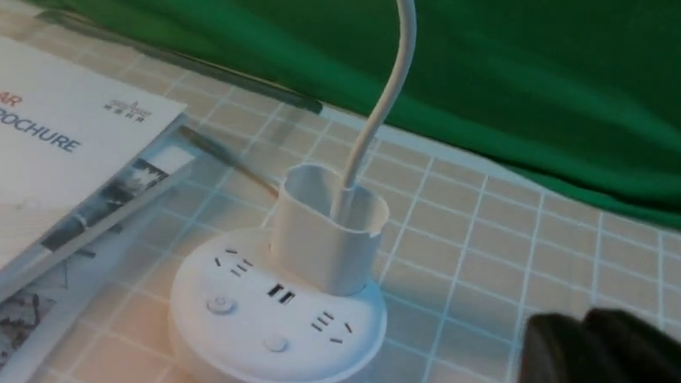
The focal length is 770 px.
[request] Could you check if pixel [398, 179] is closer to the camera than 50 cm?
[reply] No
